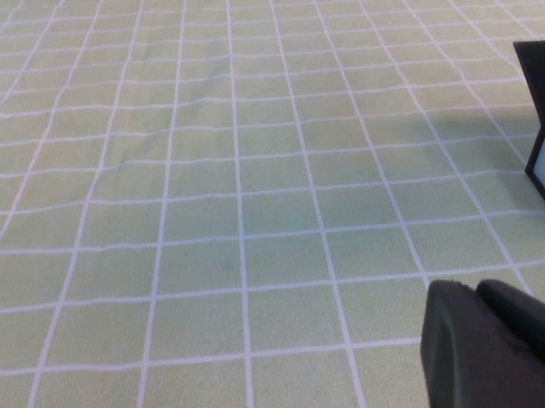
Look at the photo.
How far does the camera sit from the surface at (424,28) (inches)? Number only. 20.3
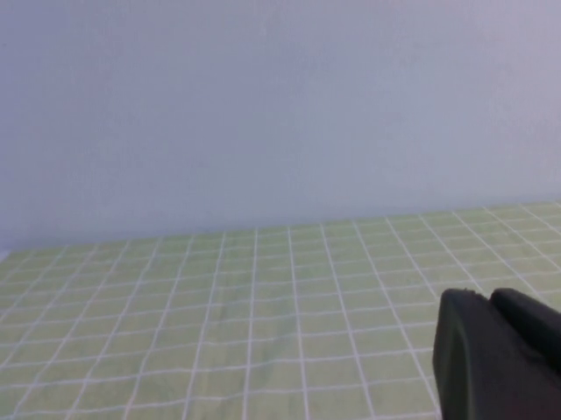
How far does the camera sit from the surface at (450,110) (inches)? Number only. 29.1
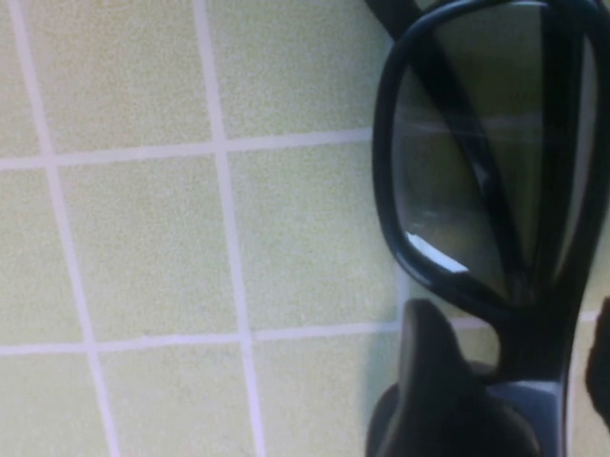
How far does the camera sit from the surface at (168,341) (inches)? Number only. 6.0
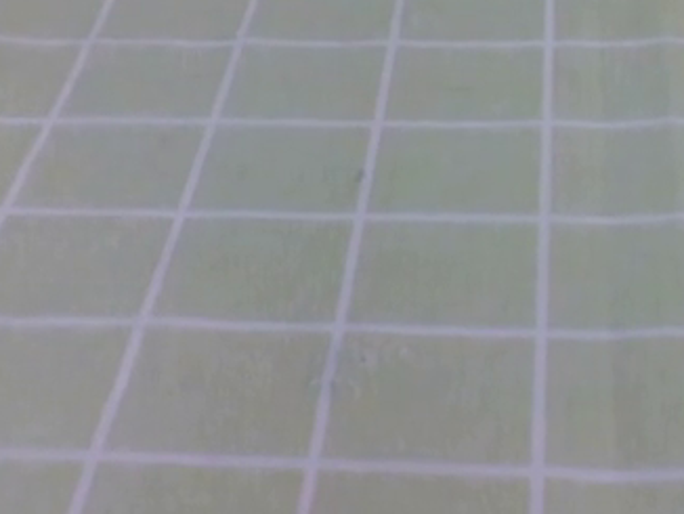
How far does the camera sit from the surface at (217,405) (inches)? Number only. 11.7
